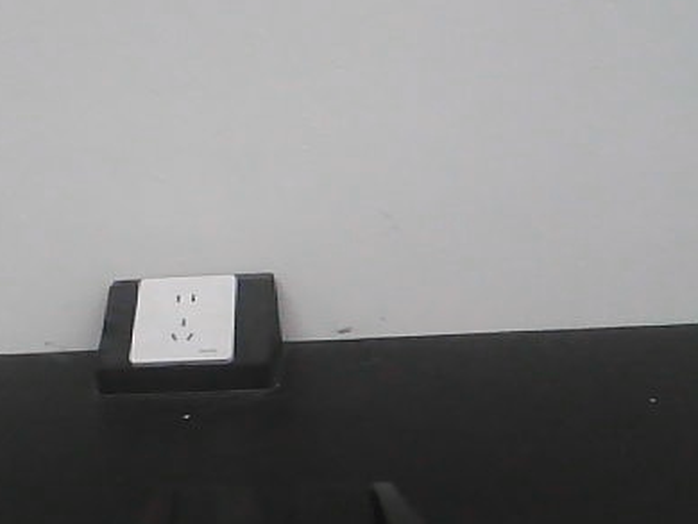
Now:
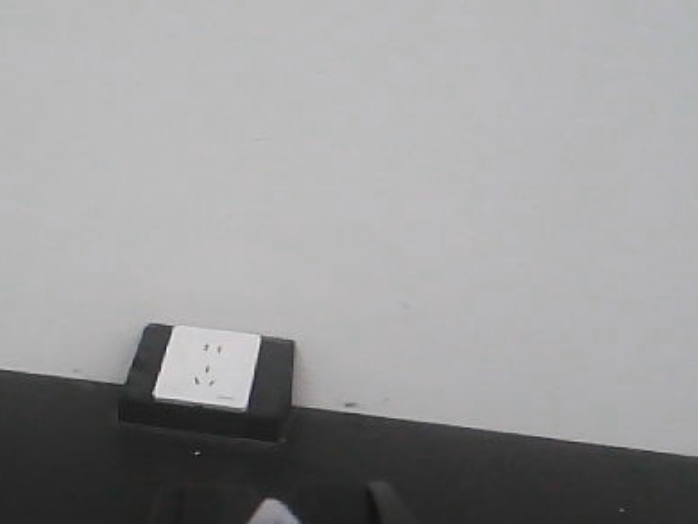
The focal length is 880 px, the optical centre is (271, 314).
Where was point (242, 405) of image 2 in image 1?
[227, 355]
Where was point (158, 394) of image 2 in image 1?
[135, 358]
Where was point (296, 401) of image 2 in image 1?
[286, 336]
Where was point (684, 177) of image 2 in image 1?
[674, 17]
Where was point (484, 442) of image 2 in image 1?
[493, 347]
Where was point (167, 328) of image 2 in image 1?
[133, 283]
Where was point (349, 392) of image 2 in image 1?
[341, 316]
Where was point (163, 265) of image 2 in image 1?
[116, 217]
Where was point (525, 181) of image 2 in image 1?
[495, 53]
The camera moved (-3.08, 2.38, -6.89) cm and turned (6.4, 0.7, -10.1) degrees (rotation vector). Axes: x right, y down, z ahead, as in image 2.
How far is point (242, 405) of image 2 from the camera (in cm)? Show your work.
In image 1: (227, 355)
Lens distortion: small
Without the rotation = (227, 355) rotated by (-6.4, -0.7, 10.1) degrees = (200, 445)
Shift in x = 200 - 242 = -42 px
Pixels from centre = 200 - 271 = -71 px
Depth = (focal length * move right - pixels from centre * move ahead) / shift = (880 * (-3.08) - (-71) * (-6.89)) / (-42) = (-2710.4 - 489.19) / (-42) = -3199.59 / (-42) = 76.2 cm
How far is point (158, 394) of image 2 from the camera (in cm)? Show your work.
In image 1: (135, 358)
Lens distortion: small
Without the rotation = (135, 358) rotated by (-6.4, -0.7, 10.1) degrees = (108, 431)
Shift in x = 108 - 158 = -50 px
Pixels from centre = 108 - 271 = -163 px
Depth = (focal length * move right - pixels from centre * move ahead) / shift = (880 * (-3.08) - (-163) * (-6.89)) / (-50) = (-2710.4 - 1123.07) / (-50) = -3833.47 / (-50) = 76.7 cm
